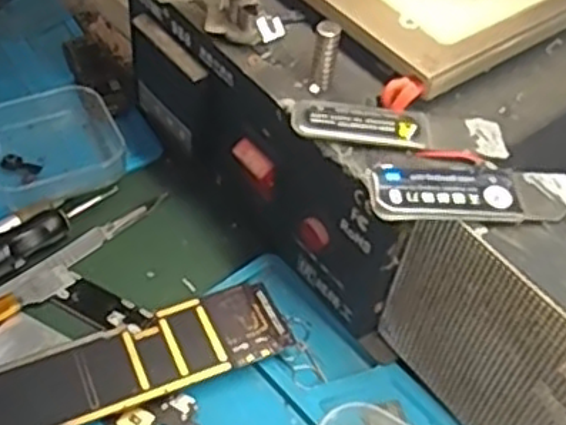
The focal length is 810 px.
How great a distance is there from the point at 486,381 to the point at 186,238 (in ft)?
0.456

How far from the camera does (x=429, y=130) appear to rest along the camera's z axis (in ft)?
0.901

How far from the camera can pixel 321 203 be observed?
0.287 m

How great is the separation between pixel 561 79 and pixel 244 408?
165mm

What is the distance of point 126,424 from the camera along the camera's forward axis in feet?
0.950

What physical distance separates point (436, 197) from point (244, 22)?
0.102 m

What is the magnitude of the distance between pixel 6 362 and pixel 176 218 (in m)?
0.096

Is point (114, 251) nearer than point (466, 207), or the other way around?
point (466, 207)

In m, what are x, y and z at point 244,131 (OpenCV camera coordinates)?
(-0.015, -0.031, 0.310)

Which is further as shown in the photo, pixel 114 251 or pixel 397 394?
pixel 114 251

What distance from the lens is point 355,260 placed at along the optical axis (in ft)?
0.949

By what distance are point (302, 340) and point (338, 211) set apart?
0.208ft

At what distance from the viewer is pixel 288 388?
1.001 ft

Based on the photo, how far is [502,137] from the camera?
278 millimetres

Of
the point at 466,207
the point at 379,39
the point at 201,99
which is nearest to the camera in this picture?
the point at 466,207

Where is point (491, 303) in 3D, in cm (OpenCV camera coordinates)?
(6.3, 2.7, 25.5)

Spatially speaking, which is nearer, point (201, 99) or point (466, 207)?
point (466, 207)

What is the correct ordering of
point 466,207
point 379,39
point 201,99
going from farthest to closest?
point 201,99, point 379,39, point 466,207

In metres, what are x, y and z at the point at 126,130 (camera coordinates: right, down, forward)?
(-0.078, -0.041, 0.398)

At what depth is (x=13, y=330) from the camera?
315 mm

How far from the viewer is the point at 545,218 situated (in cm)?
25.3

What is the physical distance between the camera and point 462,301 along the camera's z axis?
0.265 m

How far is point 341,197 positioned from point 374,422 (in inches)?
3.20
